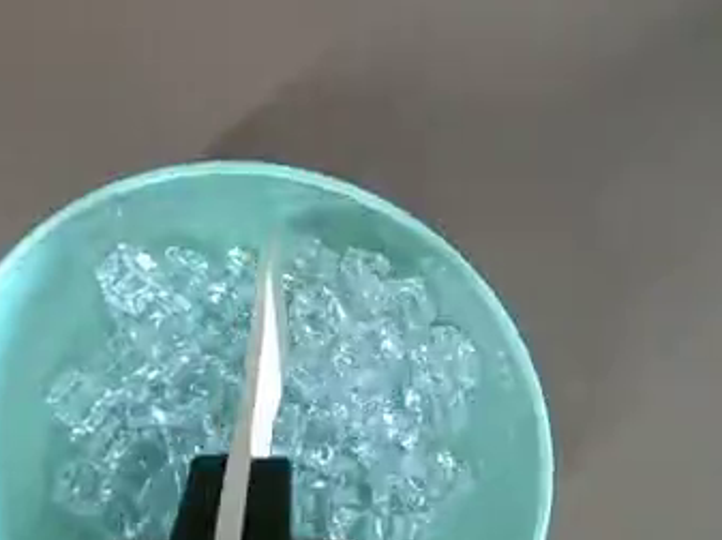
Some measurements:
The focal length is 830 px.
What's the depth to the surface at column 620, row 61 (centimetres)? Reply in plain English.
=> The distance from the camera to the surface at column 620, row 61 is 33.8 centimetres.
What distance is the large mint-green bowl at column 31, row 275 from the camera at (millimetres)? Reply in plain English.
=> The depth of the large mint-green bowl at column 31, row 275 is 265 millimetres.
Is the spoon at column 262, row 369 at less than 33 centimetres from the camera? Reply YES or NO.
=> YES
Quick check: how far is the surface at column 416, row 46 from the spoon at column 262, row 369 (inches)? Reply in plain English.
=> Measured point to point, the surface at column 416, row 46 and the spoon at column 262, row 369 are 7.9 inches apart.
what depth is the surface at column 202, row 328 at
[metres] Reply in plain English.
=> In this image, the depth of the surface at column 202, row 328 is roughly 0.318 metres.
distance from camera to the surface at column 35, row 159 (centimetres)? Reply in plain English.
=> In camera coordinates, the surface at column 35, row 159 has a depth of 34.3 centimetres.
